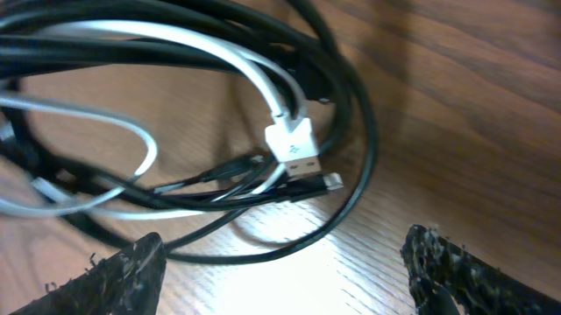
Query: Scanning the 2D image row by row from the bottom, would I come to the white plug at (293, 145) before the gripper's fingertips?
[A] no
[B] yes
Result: A
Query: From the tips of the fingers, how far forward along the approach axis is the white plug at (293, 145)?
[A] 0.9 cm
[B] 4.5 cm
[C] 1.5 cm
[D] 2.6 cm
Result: D
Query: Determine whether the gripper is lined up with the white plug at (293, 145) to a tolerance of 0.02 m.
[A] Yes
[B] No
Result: B
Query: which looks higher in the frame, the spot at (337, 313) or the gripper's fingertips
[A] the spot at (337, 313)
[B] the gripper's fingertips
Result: B
